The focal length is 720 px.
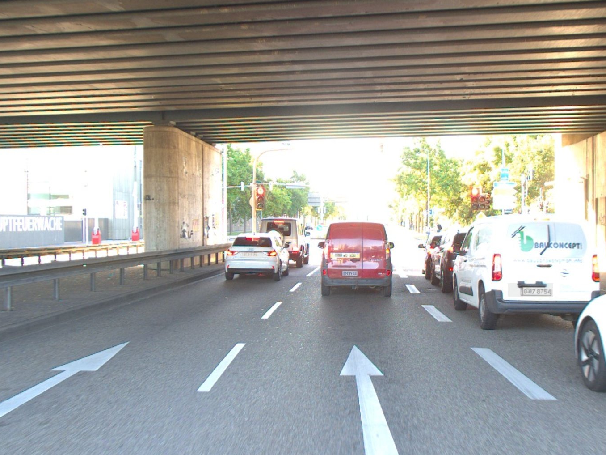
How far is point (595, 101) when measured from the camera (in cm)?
2254

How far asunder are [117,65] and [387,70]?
247 inches

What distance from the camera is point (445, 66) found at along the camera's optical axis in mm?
16960

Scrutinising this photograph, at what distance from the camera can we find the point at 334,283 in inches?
683

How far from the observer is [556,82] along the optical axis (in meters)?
18.6

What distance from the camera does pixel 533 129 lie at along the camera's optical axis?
28.1 meters

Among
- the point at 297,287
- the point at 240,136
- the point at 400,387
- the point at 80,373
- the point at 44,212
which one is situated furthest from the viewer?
the point at 44,212

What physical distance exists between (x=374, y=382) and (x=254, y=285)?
1342 centimetres

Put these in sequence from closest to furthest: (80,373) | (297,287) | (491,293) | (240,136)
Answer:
(80,373), (491,293), (297,287), (240,136)

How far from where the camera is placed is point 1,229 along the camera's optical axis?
175ft

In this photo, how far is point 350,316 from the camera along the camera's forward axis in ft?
44.6

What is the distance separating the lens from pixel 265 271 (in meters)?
22.3

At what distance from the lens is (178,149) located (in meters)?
25.5

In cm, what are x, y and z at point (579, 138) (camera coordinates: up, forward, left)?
(357, 2987, -1160)

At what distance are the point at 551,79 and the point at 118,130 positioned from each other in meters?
16.8

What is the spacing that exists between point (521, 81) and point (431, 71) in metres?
2.85

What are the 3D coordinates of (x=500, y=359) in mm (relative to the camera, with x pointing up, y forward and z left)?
(-1573, 8966, -2478)

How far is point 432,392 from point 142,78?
1291 centimetres

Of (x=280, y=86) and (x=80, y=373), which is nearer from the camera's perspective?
(x=80, y=373)

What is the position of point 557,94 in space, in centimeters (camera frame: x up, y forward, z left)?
(361, 2034, -727)

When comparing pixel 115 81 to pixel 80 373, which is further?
pixel 115 81

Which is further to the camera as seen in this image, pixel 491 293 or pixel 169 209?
pixel 169 209

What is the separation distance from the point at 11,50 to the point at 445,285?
452 inches
